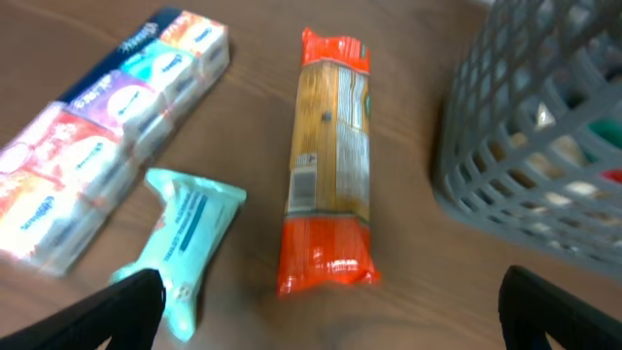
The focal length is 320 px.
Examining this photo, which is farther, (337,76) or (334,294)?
(337,76)

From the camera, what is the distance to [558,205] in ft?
0.766

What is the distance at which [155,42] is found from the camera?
300 mm

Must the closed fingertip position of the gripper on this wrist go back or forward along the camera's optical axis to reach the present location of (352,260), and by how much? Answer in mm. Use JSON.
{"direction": "forward", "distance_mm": 173}

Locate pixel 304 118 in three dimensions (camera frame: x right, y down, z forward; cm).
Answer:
(-0.9, -6.0, 33.3)

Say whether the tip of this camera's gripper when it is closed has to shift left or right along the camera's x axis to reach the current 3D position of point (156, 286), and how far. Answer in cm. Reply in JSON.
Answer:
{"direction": "left", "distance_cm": 4.7}

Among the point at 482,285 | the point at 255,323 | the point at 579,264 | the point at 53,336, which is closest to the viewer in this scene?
the point at 53,336

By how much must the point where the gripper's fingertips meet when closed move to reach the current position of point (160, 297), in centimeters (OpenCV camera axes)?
(-4.7, 0.5, 0.4)

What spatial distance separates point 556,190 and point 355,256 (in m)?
0.154

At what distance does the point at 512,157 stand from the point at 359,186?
0.127 meters

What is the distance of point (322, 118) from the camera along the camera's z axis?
326 millimetres

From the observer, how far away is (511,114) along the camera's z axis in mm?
214

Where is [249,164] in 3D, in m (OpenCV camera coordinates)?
(-0.066, -0.011, 0.327)

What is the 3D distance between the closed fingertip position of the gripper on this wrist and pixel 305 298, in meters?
0.201

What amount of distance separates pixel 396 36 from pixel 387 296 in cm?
35.6

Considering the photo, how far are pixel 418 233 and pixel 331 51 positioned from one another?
0.744ft

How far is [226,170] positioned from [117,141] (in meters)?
0.100

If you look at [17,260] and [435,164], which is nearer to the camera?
[17,260]

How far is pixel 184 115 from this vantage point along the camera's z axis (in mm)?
328

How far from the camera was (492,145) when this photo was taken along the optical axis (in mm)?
241

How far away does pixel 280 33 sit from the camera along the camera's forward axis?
41.6 cm

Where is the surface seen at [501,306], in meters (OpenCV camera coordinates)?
(0.045, 0.032, 0.076)

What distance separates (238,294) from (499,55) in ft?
0.973

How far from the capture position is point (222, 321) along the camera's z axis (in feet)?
0.859

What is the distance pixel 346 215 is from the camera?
0.282m

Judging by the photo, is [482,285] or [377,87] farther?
[377,87]

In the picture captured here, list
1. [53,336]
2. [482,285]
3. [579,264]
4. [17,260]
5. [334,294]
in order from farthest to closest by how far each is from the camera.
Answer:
[579,264]
[334,294]
[17,260]
[482,285]
[53,336]
